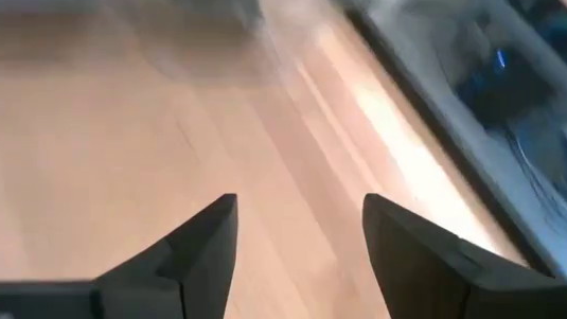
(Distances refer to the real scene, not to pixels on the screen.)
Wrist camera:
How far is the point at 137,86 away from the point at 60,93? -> 5.3 cm
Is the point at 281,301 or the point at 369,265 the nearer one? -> the point at 281,301
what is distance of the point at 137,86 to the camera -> 26.4 cm
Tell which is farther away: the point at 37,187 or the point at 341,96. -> the point at 341,96
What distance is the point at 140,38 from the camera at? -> 29.0 cm
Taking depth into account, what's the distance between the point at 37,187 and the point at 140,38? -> 15.5 cm
